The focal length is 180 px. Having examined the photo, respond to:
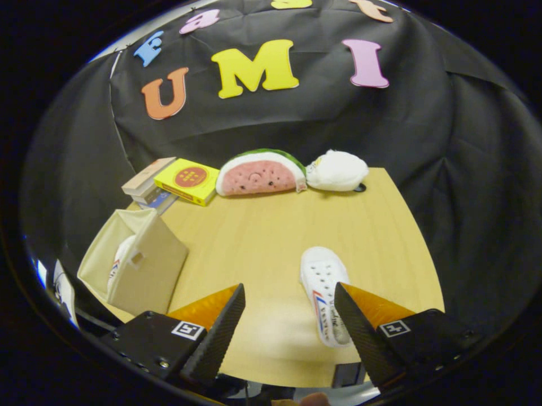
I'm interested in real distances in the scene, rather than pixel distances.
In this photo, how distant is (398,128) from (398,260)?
670 millimetres

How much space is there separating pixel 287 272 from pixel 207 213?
0.342 meters

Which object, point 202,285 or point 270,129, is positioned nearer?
point 202,285

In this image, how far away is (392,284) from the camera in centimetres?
27.1

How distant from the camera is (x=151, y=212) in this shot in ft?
1.137

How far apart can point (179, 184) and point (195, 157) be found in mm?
345

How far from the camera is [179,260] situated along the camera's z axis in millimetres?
398

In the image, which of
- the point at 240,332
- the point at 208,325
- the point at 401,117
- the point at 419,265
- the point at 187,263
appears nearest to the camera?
the point at 208,325

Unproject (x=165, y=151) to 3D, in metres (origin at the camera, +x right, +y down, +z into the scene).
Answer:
(-0.622, -0.341, 0.888)

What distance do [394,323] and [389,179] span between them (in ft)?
2.160

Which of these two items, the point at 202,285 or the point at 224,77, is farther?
the point at 224,77

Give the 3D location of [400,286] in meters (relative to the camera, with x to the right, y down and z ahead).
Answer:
(0.254, 0.196, 0.258)

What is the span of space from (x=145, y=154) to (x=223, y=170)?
0.767 m

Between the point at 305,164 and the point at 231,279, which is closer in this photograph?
the point at 231,279

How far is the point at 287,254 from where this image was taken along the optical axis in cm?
39.7

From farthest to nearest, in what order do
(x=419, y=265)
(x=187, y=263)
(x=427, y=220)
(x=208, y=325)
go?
(x=427, y=220) > (x=187, y=263) > (x=419, y=265) > (x=208, y=325)

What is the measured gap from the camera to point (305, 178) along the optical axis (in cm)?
58.1

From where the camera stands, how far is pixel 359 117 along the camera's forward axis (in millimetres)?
622

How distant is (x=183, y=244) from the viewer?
0.430 m

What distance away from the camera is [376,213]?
44.6cm

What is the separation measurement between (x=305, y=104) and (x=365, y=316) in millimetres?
788

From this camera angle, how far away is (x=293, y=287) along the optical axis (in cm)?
32.3

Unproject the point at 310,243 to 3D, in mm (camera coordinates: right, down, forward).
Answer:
(91, 110, 411)
